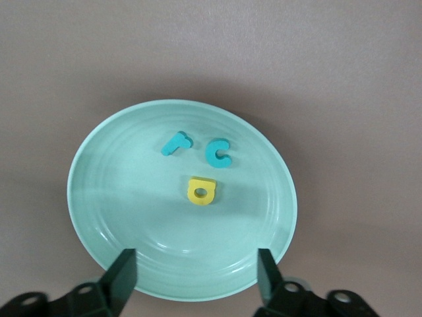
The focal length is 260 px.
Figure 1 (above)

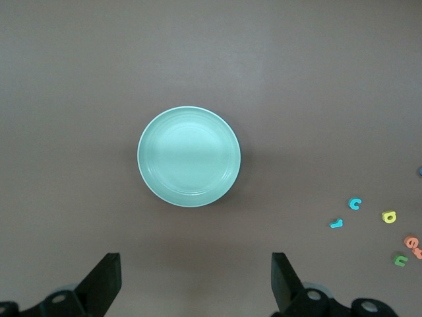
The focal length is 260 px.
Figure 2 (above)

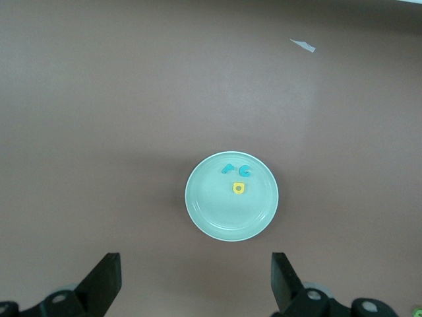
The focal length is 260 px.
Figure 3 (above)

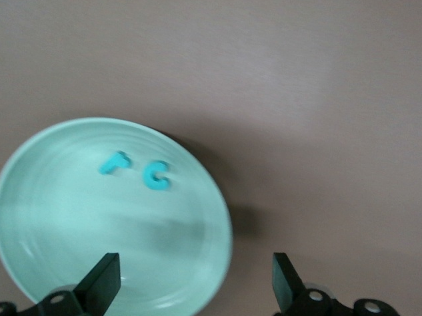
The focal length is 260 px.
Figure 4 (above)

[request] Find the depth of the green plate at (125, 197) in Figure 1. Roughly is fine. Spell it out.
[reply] Two hundred forty-two millimetres.
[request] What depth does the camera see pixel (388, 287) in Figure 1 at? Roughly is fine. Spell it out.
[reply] Two hundred sixty-eight millimetres.
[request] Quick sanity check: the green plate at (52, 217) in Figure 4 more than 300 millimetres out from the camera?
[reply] Nope.
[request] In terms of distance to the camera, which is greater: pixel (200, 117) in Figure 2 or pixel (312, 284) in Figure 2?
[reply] Pixel (312, 284) in Figure 2.
